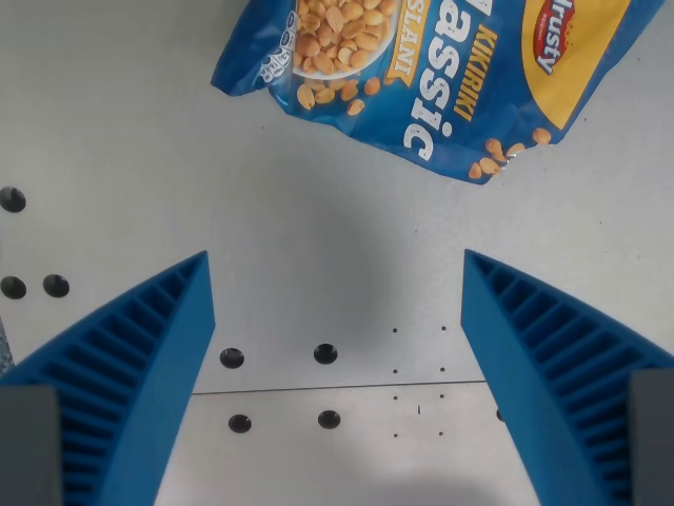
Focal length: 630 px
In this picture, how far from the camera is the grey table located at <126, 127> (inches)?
I'd say 15.9in.

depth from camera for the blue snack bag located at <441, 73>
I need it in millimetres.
The blue snack bag located at <441, 73> sits about 379mm away.

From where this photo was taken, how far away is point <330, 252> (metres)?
0.444m.

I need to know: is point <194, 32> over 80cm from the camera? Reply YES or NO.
NO

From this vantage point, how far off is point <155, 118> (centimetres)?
That's 40.3cm.

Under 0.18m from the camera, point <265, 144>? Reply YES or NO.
NO

